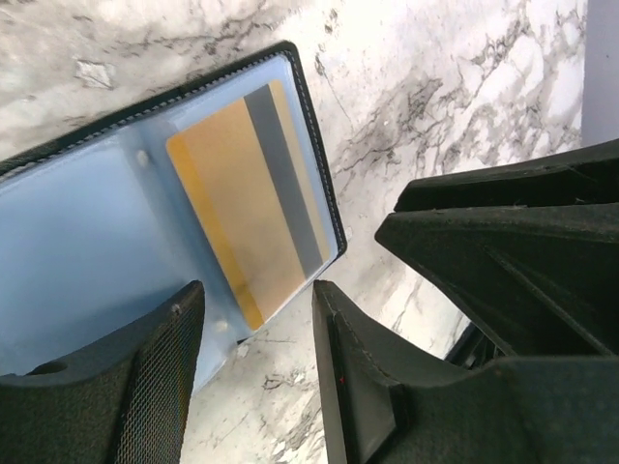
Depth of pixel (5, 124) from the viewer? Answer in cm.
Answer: ~10.7 centimetres
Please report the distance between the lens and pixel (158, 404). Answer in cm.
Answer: ~8.6 centimetres
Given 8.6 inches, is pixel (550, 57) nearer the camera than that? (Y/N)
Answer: N
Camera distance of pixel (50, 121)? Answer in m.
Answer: ~0.115 metres
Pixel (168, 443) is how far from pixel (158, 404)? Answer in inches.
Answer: ~0.6 inches
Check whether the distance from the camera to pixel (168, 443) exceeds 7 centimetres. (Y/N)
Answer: Y
